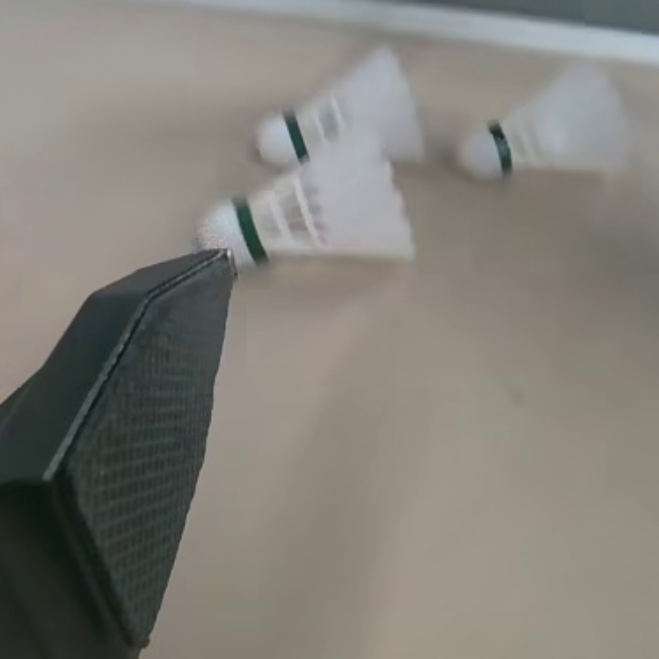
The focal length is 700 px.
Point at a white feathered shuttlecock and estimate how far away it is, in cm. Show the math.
Location: (339, 207)
Endpoints: (226, 203), (401, 197)
Span in the image = √((401 − 226)² + (203 − 197)²) = 175 px
Actual span ≈ 6.9 cm
Depth = focal length × actual span / span in the image = 700 × 6.9 / 175 = 27.6 cm
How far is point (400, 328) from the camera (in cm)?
25.2
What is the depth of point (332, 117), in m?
0.338
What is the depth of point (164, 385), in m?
0.074
